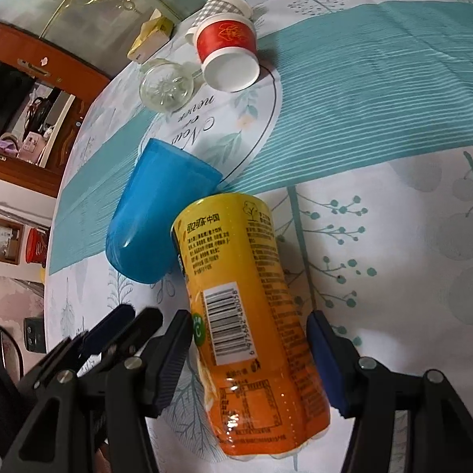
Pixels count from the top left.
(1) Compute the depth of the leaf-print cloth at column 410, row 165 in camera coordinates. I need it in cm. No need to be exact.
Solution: 12
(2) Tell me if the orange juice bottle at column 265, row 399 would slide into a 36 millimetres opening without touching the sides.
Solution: nope
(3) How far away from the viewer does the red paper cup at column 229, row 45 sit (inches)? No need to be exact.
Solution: 6
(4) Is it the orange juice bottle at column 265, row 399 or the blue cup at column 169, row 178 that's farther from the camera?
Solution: blue cup
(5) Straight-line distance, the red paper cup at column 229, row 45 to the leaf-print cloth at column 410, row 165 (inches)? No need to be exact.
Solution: 7
